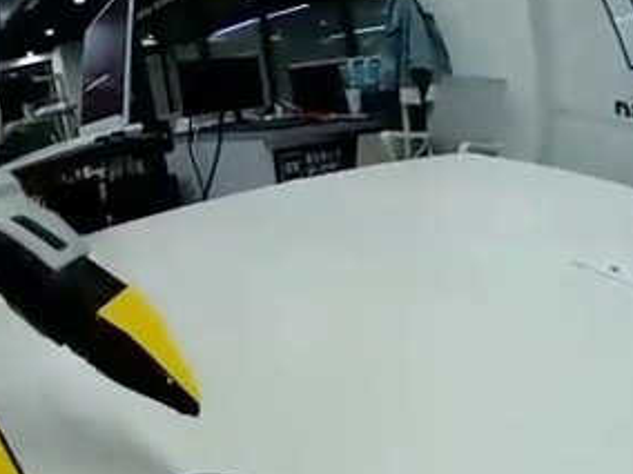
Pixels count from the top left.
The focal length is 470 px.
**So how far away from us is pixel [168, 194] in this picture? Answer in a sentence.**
Relative to the camera, pixel [168, 194] sits at a depth of 33.8 inches.

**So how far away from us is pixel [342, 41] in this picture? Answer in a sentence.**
Relative to the camera, pixel [342, 41] sits at a depth of 145.8 inches.

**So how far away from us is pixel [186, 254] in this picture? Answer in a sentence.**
Relative to the camera, pixel [186, 254] sits at a depth of 16.2 inches.

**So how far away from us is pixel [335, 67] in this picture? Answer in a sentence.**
Relative to the camera, pixel [335, 67] sits at a depth of 122.8 inches.

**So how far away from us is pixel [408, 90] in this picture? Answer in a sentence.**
Relative to the camera, pixel [408, 90] sits at a depth of 92.8 inches.

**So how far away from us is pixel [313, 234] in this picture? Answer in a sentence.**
Relative to the camera, pixel [313, 234] sits at a depth of 17.6 inches.

